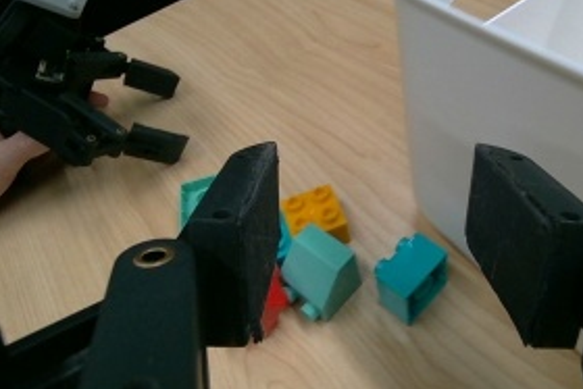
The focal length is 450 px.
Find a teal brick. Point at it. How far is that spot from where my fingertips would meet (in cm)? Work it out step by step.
Where the fingertips would meet: at (374, 190), depth ≈ 11.2 cm
Teal brick: at (411, 275), depth ≈ 20.9 cm
Ahead = object depth − fingertip depth = 20.9 − 11.2 = 9.7 cm
Right of the fingertips ≈ 2.5 cm
Down from the fingertips ≈ 4.5 cm
Distance = √(ahead² + right² + down²) = √(9.7² + 2.5² + 4.5²) = 11.0 cm
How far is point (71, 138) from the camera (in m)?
0.275
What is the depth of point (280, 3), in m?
0.474
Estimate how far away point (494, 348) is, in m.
0.211
